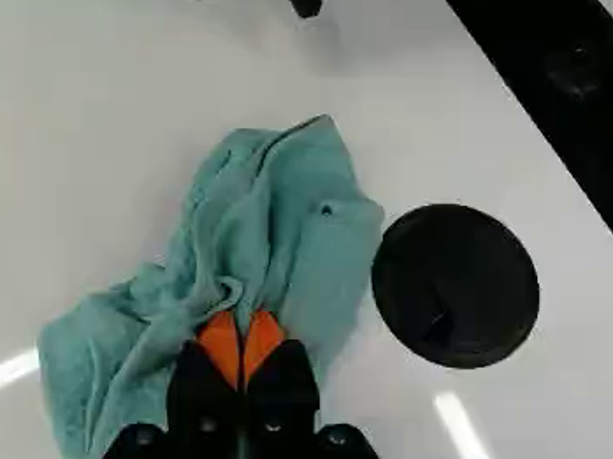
A string stretched from pixel (427, 431) to the round black desk cap near (454, 287) would measure eight centimetres.
In the real scene, pixel (394, 88) and the towel near (283, 222) are separated by twelve centimetres, point to point.
From the viewpoint of this photo, the round black desk cap near (454, 287) is twenty-four centimetres away.
The segment joining pixel (185, 250) and pixel (274, 285) has a length of five centimetres.
The Euclidean distance from pixel (204, 69) to pixel (408, 370) measures twenty-one centimetres.
Relative to the camera, pixel (394, 88) is deeper than pixel (274, 285) by seven centimetres.
Weighing pixel (204, 69) against the towel near (283, 222) for camera distance, the nearer is the towel near (283, 222).
